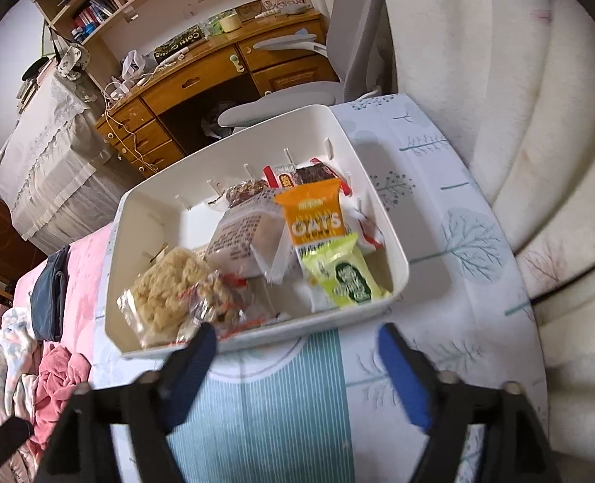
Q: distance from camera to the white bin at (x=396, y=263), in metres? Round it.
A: It's roughly 0.19 m from the lens.
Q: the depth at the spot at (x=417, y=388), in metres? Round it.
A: 0.06 m, roughly.
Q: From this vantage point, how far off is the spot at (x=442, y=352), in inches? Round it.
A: It's about 8 in away.
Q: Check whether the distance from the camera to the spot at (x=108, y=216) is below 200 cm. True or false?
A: True.
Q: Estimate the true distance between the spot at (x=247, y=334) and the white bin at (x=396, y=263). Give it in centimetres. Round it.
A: approx 12 cm
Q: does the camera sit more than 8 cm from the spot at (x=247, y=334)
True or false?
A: True.
